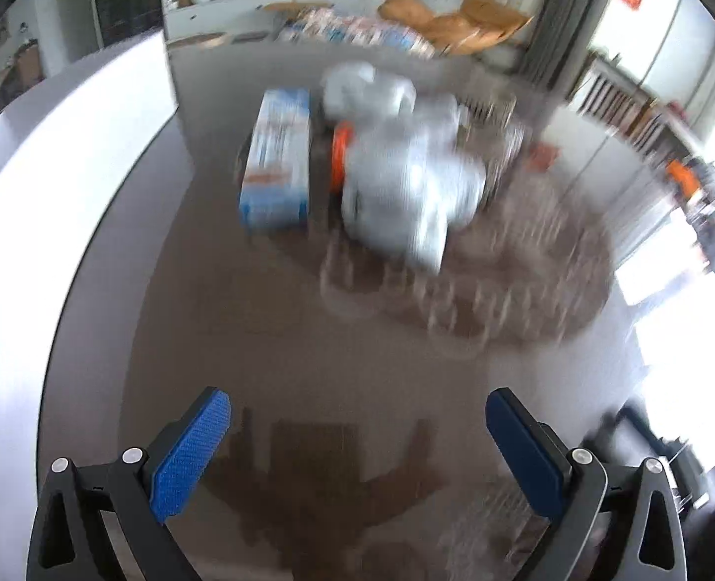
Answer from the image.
* **closest to lens, the surface at [493, 300] or the surface at [180, 432]:** The surface at [180, 432].
* **the surface at [346, 529] depth value:** 10.5 cm.
* **the surface at [515, 178] depth value:** 24.2 cm.
* **depth reading for the surface at [606, 211]:** 25.8 cm.
